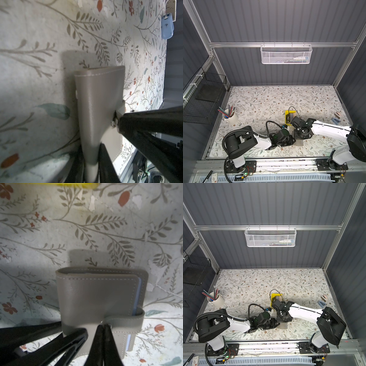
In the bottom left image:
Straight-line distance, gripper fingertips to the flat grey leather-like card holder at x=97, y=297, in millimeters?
31 mm, roughly.
